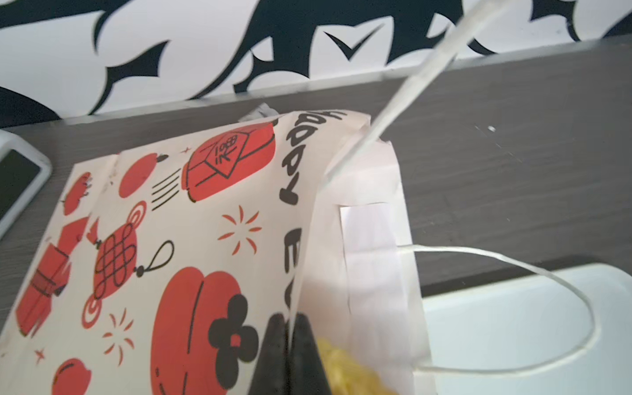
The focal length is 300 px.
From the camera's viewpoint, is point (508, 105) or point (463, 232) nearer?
point (463, 232)

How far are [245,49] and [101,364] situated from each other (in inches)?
14.01

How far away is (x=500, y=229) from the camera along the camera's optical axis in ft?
1.186

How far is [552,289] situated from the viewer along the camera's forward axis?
335mm

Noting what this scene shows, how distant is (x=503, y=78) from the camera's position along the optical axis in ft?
1.501

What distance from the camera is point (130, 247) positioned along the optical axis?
173 mm

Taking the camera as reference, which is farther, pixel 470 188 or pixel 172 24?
pixel 470 188

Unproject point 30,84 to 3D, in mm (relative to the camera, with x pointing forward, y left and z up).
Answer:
(341, 378, 139)

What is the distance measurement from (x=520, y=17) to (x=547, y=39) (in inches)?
3.40

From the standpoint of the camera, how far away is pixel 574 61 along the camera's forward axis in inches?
18.87

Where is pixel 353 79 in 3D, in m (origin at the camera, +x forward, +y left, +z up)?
(0.448, -0.056, 0.170)

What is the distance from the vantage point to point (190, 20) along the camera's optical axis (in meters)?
0.328

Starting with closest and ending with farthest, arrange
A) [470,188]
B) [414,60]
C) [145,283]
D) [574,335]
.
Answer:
[145,283] < [574,335] < [470,188] < [414,60]

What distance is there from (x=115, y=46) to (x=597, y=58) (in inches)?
27.55

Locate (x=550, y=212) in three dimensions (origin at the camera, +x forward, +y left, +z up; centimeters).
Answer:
(37.4, -26.5, -1.4)

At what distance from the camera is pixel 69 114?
395 millimetres

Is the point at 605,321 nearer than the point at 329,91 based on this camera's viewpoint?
Yes

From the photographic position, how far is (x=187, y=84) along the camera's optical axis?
404 mm

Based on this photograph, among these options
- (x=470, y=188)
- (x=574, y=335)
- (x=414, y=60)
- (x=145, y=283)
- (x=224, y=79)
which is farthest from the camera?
(x=414, y=60)

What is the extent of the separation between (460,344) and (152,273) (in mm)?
282

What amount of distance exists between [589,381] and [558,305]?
2.29 inches

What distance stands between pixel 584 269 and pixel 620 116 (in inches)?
9.57

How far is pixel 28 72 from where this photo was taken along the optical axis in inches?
12.94
